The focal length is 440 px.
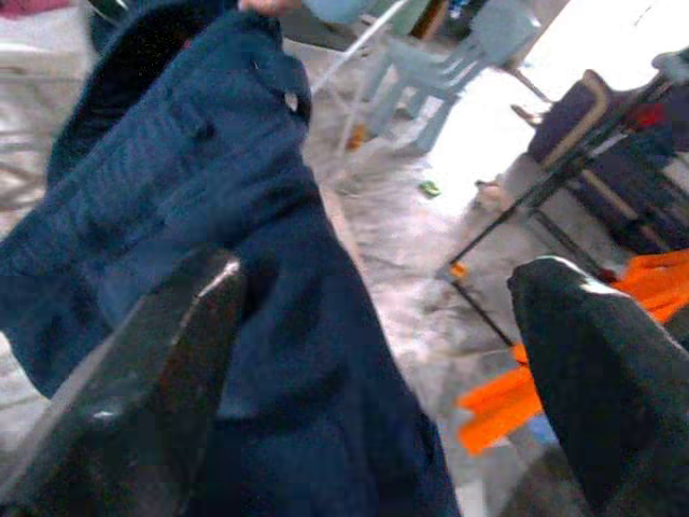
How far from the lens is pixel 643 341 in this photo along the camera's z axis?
64 millimetres

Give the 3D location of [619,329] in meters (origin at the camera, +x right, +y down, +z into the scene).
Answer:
(0.041, 0.011, 0.066)

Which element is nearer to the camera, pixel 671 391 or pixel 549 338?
pixel 671 391

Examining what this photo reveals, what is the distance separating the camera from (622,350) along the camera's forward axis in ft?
0.210

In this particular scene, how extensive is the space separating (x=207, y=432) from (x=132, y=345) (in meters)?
0.021

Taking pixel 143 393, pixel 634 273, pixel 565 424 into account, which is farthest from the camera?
pixel 634 273

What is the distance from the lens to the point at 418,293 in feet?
3.980

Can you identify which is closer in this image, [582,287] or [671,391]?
[671,391]

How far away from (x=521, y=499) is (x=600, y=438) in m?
1.187

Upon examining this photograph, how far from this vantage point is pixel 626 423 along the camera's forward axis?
0.062m

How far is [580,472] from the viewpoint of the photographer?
0.076m

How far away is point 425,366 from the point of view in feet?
3.685

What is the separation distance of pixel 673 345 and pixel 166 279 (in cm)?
8.2

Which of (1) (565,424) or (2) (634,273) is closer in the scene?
(1) (565,424)

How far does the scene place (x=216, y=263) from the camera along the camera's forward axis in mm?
88

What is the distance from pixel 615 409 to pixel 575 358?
0.038 ft

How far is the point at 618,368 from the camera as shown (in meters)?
0.064

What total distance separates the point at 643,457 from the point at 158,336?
0.228 ft

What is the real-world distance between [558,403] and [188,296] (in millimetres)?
69

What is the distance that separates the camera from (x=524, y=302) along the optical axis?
96 mm

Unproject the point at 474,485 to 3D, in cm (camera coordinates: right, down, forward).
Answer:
(29.9, 54.8, 102.9)

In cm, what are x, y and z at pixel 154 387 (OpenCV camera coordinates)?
(-2.5, 1.7, 5.7)

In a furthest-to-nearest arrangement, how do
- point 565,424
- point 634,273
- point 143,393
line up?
point 634,273 > point 565,424 > point 143,393
